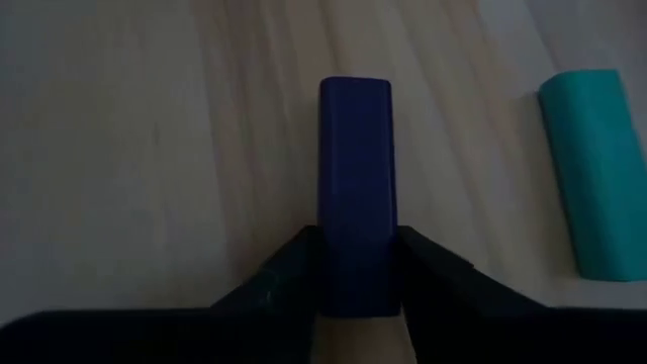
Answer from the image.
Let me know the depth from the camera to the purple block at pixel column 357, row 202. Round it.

0.09m.

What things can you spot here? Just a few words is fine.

Two blocks, gripper fingers, wooden surface

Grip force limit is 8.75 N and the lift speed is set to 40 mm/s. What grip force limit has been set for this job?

The grip force limit is 8.75 N.

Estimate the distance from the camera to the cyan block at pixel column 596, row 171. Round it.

0.10m.

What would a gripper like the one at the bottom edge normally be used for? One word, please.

Grasping

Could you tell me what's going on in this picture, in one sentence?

In a dimly lit view, a dark gripper is positioned around a dark bluish-purple block on a wooden surface, with a teal block off to the right.

